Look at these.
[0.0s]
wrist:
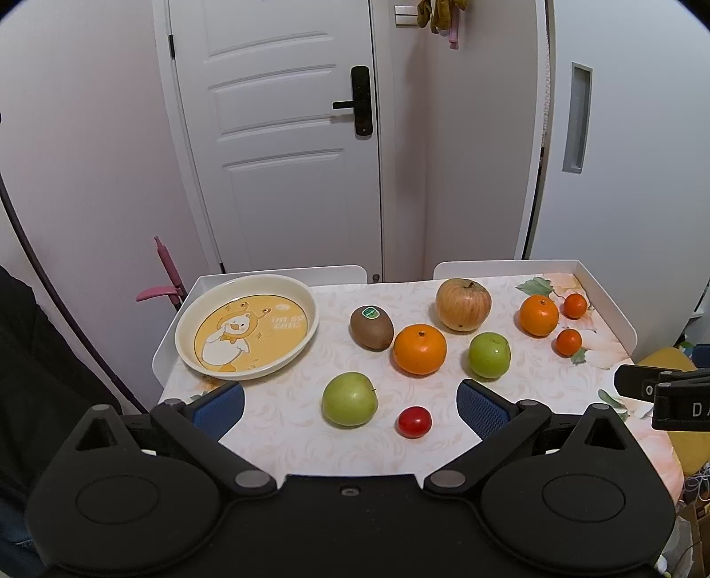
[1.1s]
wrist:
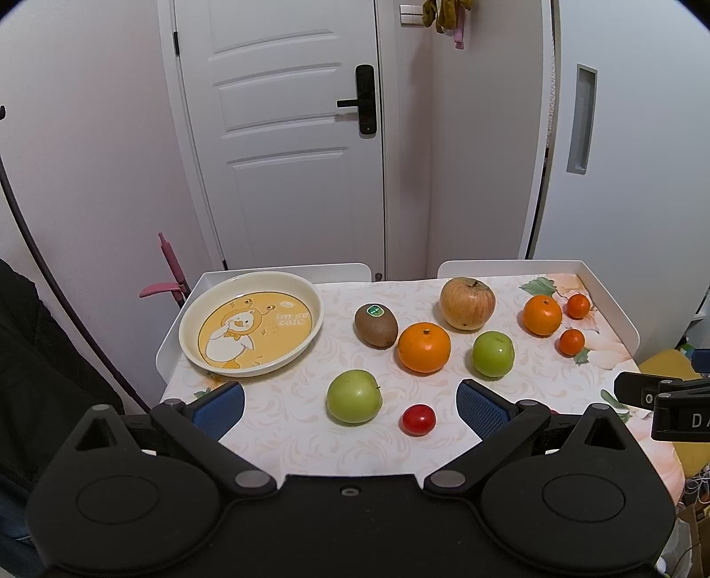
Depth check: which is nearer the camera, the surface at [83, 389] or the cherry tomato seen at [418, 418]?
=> the cherry tomato seen at [418, 418]
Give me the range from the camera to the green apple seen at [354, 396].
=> about 12.2 in
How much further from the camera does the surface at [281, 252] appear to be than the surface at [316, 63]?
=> about 20.5 in
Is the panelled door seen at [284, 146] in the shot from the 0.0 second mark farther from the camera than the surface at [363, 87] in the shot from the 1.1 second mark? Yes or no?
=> yes
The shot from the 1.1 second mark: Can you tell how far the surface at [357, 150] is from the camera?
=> about 46.6 in
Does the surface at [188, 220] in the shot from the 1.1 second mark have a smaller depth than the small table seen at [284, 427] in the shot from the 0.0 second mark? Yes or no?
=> no
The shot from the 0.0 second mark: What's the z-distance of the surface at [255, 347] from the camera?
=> about 16.4 in
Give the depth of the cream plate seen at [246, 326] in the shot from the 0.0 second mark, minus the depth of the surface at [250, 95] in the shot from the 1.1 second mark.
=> -22.9 in
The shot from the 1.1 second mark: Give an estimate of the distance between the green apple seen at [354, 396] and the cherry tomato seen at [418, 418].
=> about 2.6 in
